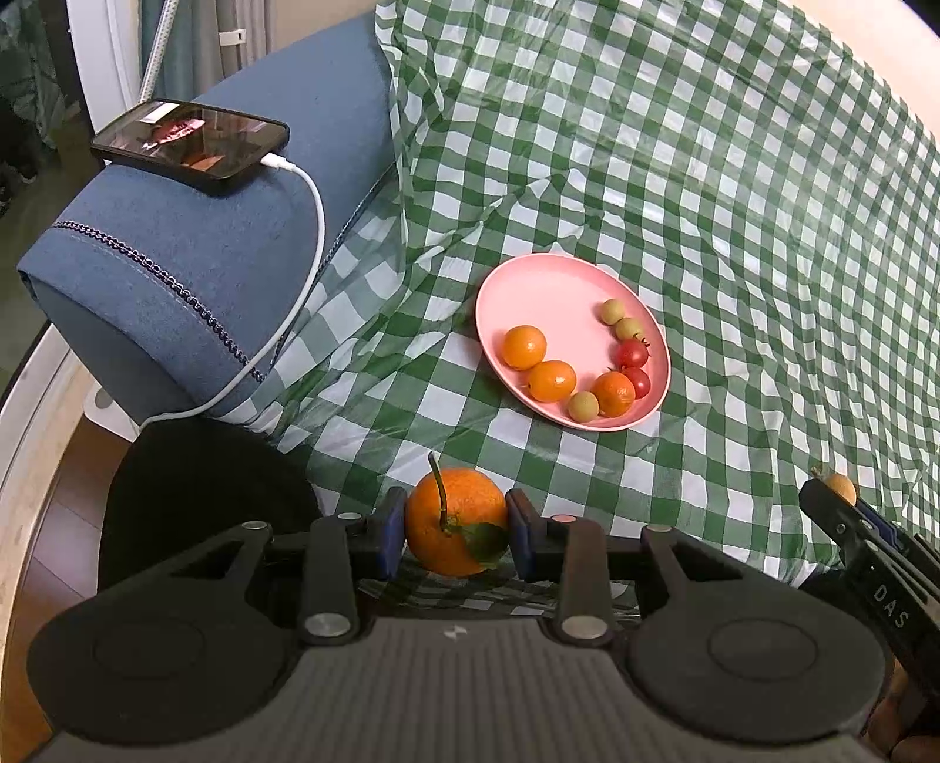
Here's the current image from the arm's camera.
Operator: When adding a border on one side to centre the wrinkled checked cloth at 712,152, which side is left without a border, right or left?
[1] left
[2] right
Robot: 1
Operator: Held up at the same distance, which would hide a larger area of the wall behind it, the round pink plate at 550,292 or the orange at 523,343?
[1] the round pink plate
[2] the orange
Robot: 1
